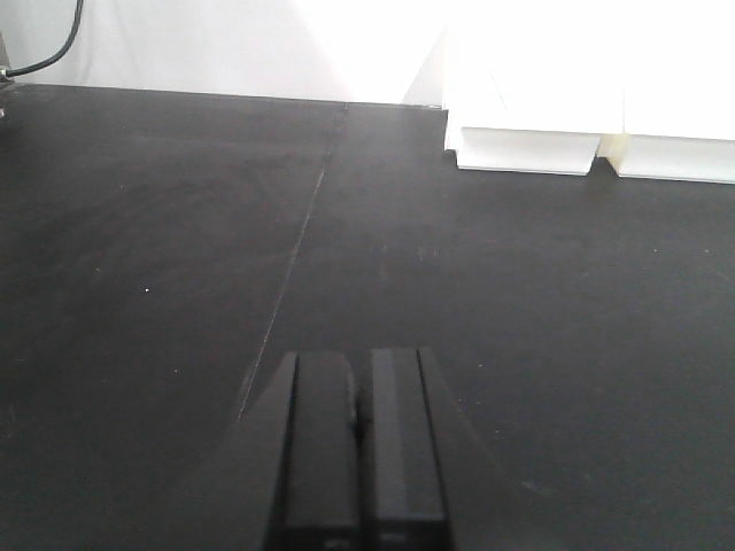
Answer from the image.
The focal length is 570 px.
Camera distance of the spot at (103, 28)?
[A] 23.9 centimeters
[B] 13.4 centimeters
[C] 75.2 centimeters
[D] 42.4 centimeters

C

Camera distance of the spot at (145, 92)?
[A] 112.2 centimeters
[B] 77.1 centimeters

B

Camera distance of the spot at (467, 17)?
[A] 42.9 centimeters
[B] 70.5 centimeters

B

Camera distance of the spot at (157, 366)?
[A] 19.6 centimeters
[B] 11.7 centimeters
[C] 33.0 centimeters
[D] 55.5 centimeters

C

